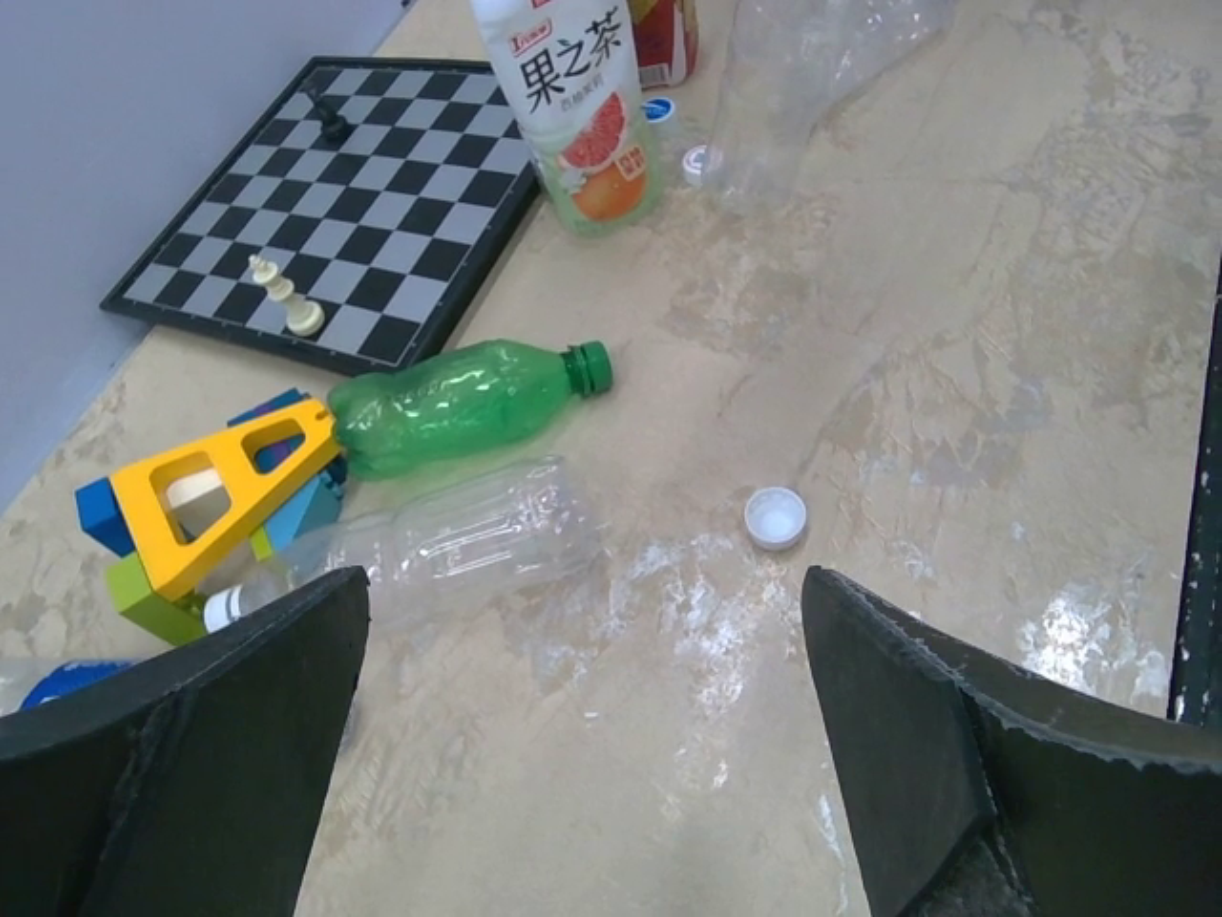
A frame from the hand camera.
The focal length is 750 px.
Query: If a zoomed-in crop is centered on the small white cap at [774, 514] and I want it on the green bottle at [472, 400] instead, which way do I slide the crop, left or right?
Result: Left
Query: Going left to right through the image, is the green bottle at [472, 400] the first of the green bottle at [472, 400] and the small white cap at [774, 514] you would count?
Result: Yes
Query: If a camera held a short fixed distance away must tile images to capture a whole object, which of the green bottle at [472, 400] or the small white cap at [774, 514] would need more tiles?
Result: The green bottle
